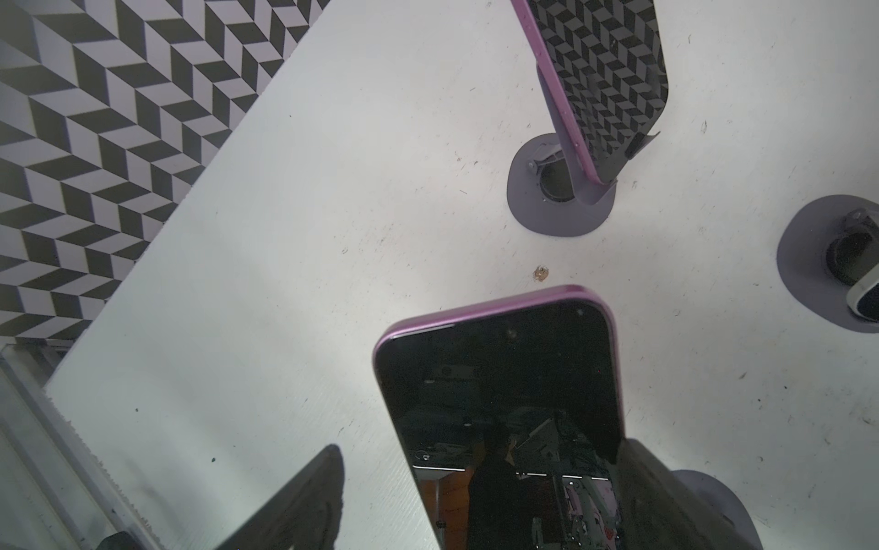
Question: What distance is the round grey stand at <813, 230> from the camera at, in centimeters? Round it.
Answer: 21 cm

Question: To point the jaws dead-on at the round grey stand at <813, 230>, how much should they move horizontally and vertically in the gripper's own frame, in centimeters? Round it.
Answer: 24 cm to the right, then 3 cm up

